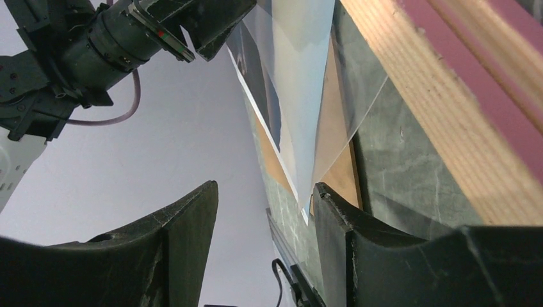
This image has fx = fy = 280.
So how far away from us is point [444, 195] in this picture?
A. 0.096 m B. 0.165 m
A
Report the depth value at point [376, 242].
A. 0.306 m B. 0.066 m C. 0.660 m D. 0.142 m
B
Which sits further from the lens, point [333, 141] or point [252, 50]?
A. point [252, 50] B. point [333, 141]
A
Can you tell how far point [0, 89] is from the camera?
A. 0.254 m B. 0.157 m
A
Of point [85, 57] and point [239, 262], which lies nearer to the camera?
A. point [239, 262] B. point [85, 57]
B
